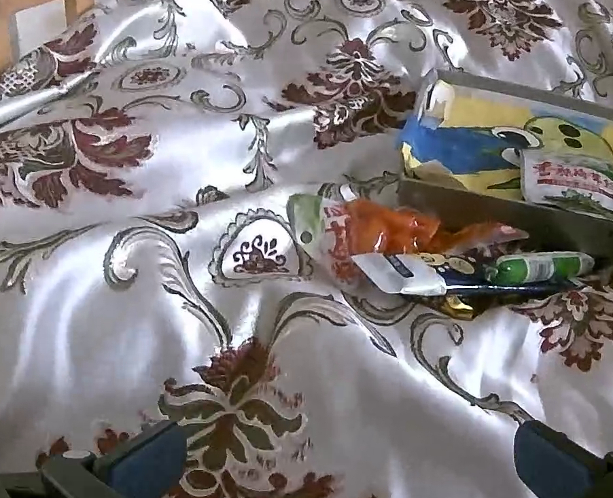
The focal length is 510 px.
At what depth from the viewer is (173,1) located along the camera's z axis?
520 millimetres

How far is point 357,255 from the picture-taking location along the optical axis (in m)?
0.293

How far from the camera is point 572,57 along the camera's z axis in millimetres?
566

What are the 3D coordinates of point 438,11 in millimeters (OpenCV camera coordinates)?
(165, -316, 600)

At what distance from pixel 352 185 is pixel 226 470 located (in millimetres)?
245

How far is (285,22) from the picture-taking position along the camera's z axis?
23.23 inches

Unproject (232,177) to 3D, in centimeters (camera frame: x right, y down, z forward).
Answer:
(-5.6, -5.4, 37.7)

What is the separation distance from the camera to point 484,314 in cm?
27.8

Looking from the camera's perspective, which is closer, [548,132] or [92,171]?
[92,171]

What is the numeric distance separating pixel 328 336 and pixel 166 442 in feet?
0.409

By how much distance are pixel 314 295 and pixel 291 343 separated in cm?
3.4

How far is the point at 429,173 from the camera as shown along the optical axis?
13.74 inches

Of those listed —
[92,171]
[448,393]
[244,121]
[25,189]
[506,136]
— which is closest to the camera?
[448,393]

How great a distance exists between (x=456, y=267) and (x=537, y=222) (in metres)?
0.094

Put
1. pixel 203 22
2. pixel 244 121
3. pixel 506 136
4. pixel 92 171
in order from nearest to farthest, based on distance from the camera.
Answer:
pixel 92 171 → pixel 244 121 → pixel 506 136 → pixel 203 22

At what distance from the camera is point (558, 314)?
0.911 feet

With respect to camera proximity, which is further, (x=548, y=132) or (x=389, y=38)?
(x=389, y=38)

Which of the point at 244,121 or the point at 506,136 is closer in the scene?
the point at 244,121

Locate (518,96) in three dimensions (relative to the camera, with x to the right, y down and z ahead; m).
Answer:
(0.237, -0.180, 0.526)

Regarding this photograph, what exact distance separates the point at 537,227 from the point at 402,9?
390mm

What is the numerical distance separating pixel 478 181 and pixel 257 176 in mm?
186

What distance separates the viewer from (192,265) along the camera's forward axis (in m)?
0.262

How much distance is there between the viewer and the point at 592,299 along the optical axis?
28.4 cm
